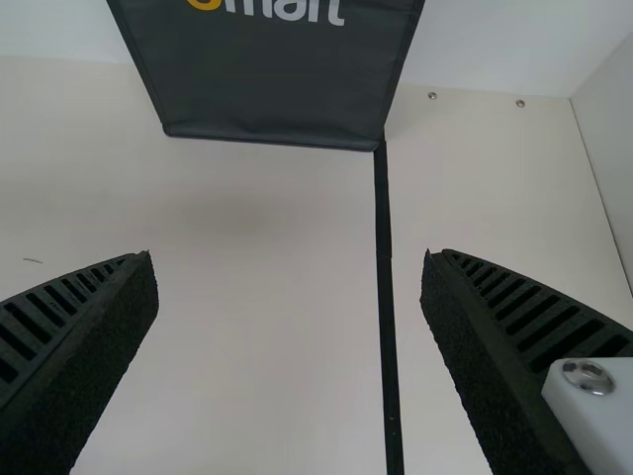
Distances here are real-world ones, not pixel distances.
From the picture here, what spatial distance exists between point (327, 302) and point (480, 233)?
21.8cm

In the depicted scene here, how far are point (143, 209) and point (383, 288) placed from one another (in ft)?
1.01

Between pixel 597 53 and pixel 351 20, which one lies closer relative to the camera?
pixel 351 20

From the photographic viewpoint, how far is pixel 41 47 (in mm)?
562

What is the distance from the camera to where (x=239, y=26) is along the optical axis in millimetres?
379

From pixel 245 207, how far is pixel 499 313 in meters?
0.43

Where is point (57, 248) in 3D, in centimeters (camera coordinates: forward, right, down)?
(45.0, -30.4, 1.4)

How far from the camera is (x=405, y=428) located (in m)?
0.39

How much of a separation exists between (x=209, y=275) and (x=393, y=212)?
0.24 meters

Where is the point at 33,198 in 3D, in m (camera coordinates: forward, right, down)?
(0.476, -0.352, -0.048)

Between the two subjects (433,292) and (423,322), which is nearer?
(433,292)

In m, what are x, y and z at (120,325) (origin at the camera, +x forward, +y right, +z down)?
(0.092, -0.047, 0.021)

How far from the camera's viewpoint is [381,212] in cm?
49.9

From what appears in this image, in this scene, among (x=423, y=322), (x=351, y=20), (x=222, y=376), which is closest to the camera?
(x=351, y=20)

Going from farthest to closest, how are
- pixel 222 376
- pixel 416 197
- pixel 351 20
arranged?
pixel 416 197
pixel 222 376
pixel 351 20

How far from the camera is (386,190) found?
51.4cm

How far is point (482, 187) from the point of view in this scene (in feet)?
1.73

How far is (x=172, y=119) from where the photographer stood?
50.7 centimetres

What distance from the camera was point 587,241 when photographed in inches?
19.76

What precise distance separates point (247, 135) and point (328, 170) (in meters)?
0.12

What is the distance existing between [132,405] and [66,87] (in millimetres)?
454

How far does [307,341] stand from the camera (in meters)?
0.42

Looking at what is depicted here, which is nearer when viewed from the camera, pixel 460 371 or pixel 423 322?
pixel 460 371
